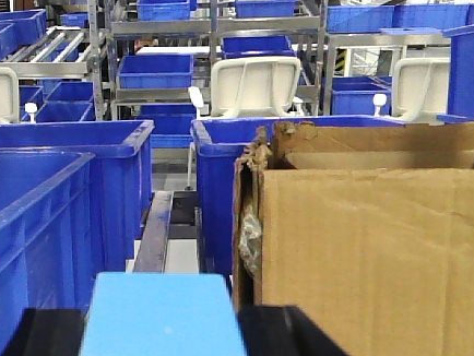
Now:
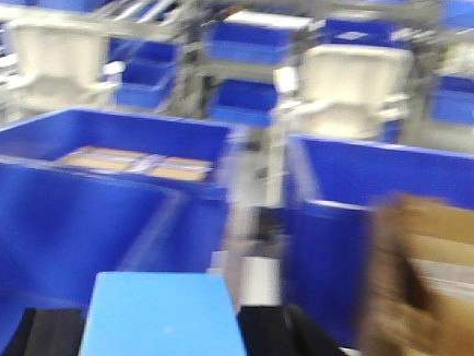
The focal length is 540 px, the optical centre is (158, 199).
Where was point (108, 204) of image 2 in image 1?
[26, 176]
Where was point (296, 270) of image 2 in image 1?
[208, 214]
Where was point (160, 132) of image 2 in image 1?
[76, 135]
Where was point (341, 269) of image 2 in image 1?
hidden
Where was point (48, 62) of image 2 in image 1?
out of view
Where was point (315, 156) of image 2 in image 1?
[218, 132]
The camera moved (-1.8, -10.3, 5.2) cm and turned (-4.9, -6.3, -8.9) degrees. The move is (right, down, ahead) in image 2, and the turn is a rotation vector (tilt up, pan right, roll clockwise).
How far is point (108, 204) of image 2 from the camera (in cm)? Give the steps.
In image 1: (26, 176)
Lens distortion: small
Without the rotation = (26, 176) rotated by (4.9, 6.3, 8.9) degrees = (95, 115)
Disparity in y = 115 − 204 = -89 px
Pixels from centre = 115 − 199 = -84 px
Depth = (focal length × move down − pixels from centre × move ahead) / disparity = (540 × (-10.3) − (-84) × 5.2) / (-89) = (-5562 − (-436.8)) / (-89) = -5125.2 / (-89) = 57.6 cm
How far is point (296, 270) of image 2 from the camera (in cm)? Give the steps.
In image 1: (208, 214)
Lens distortion: small
Without the rotation = (208, 214) rotated by (4.9, 6.3, 8.9) degrees = (269, 180)
Disparity in y = 180 − 270 = -90 px
Pixels from centre = 180 − 199 = -19 px
Depth = (focal length × move down − pixels from centre × move ahead) / disparity = (540 × (-10.3) − (-19) × 5.2) / (-90) = (-5562 − (-98.8)) / (-90) = -5463.2 / (-90) = 60.7 cm
